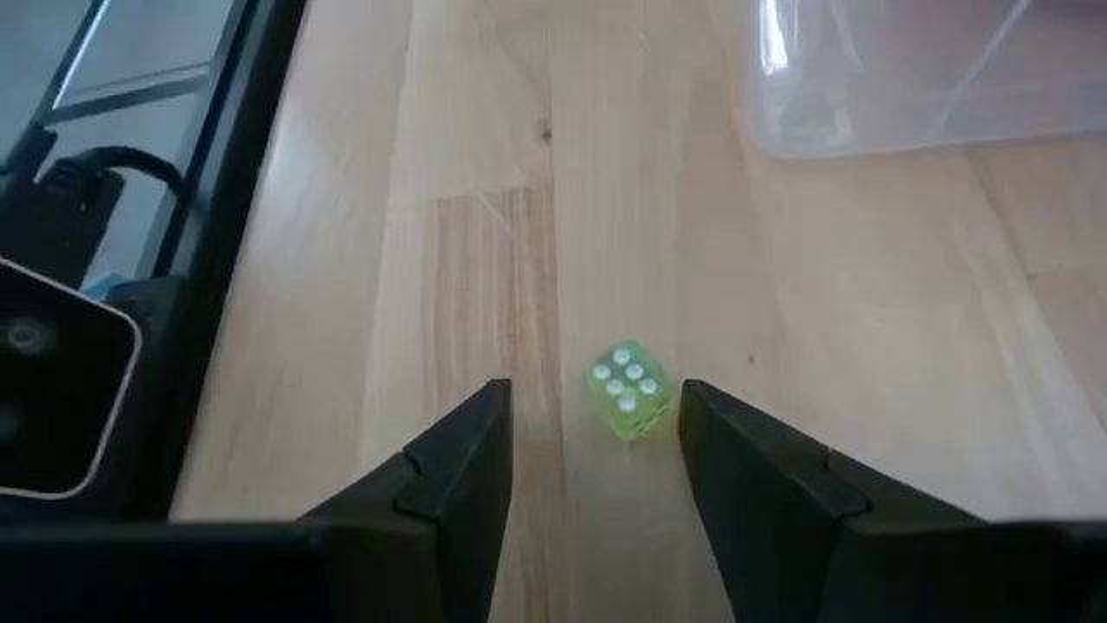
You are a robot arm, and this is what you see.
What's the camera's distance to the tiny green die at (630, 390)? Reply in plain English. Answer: Looking through the camera, the tiny green die at (630, 390) is about 11.1 centimeters away.
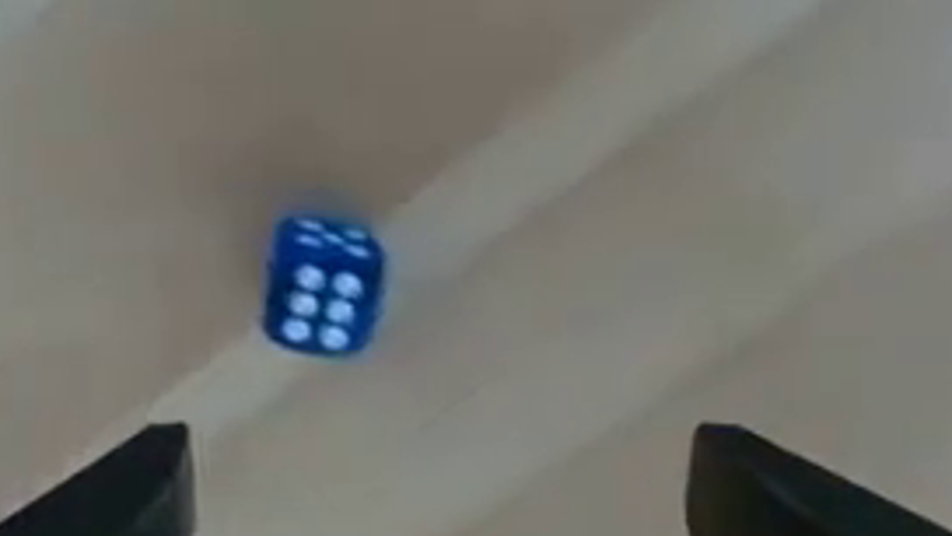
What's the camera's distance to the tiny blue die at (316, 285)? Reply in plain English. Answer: Looking through the camera, the tiny blue die at (316, 285) is about 14.1 centimeters away.
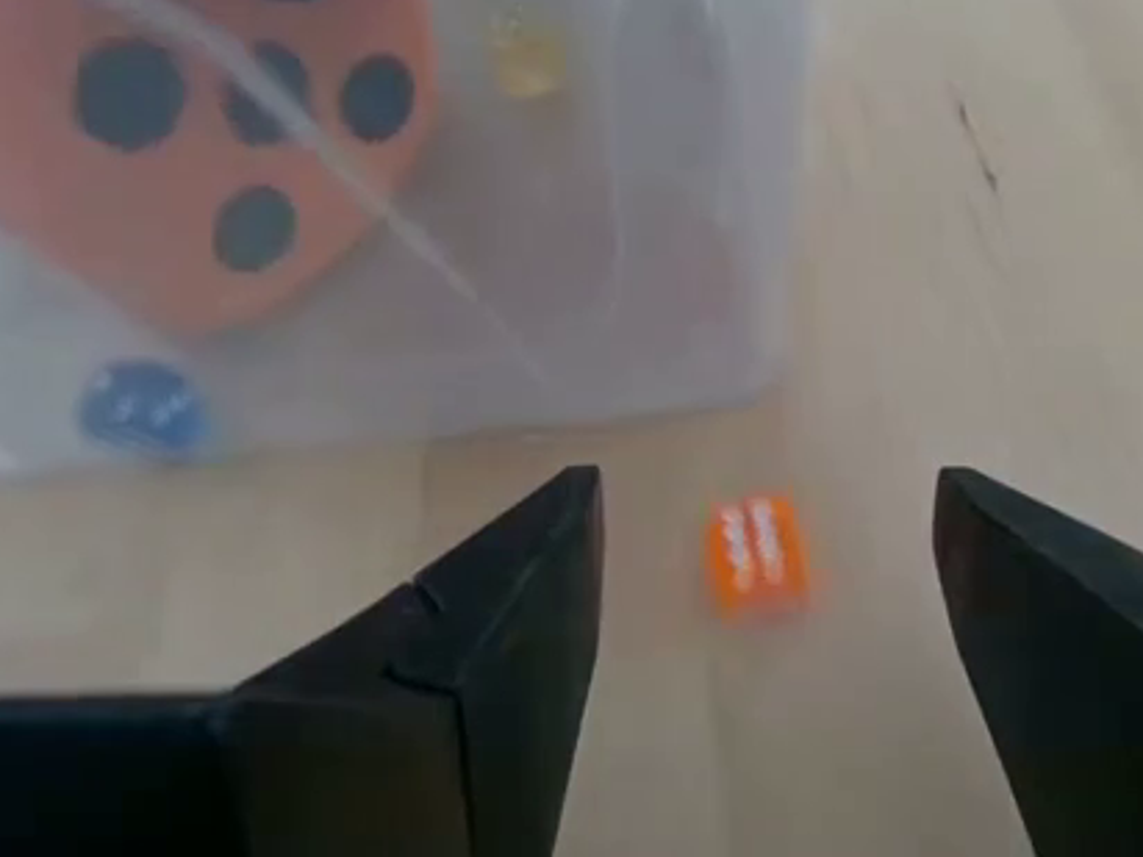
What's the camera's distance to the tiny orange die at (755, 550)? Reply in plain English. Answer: Looking through the camera, the tiny orange die at (755, 550) is about 14.6 centimeters away.
